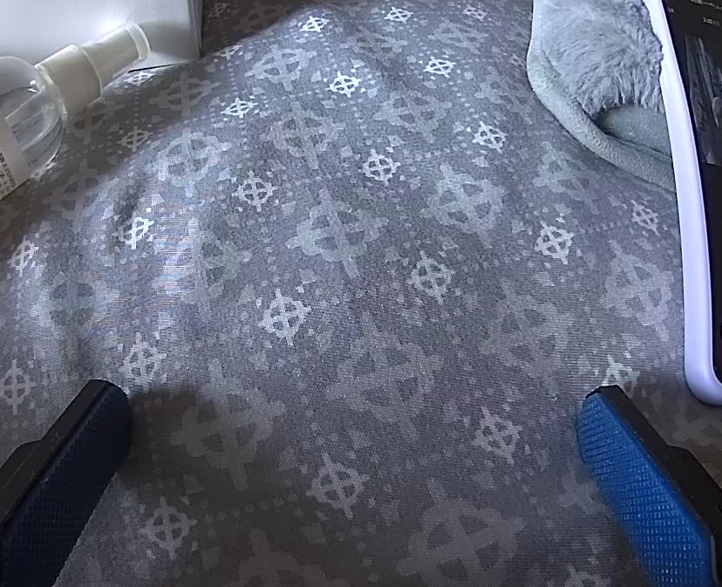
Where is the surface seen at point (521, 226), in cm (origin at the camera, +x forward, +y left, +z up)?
(18.4, -5.7, 2.3)

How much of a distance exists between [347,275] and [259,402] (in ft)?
0.164

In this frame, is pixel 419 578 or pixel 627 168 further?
pixel 627 168

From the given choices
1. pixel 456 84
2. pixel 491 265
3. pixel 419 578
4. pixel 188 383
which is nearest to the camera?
pixel 419 578

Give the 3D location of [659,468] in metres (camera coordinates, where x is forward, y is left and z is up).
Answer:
(0.088, -0.057, -0.035)

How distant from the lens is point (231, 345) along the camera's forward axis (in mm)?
158

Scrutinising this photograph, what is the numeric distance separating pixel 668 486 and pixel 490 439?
0.064 m

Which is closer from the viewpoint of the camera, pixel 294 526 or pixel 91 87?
pixel 294 526

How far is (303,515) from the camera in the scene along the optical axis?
13.1 cm

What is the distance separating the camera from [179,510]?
0.130 m

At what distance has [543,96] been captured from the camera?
8.25 inches

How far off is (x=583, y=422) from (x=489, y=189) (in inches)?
3.74

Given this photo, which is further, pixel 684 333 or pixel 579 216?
pixel 579 216

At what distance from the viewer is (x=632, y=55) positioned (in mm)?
187

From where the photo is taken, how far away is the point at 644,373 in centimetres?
15.3

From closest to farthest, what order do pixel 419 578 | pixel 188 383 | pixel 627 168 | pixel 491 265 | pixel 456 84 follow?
pixel 419 578, pixel 188 383, pixel 491 265, pixel 627 168, pixel 456 84

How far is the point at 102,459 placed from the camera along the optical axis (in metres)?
0.115

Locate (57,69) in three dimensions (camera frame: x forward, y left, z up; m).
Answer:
(0.158, 0.108, 0.077)

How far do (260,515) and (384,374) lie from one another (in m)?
0.053

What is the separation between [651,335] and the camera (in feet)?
0.526

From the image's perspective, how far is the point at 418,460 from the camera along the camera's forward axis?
0.140 m

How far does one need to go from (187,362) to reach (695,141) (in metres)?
0.190

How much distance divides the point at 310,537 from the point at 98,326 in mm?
92
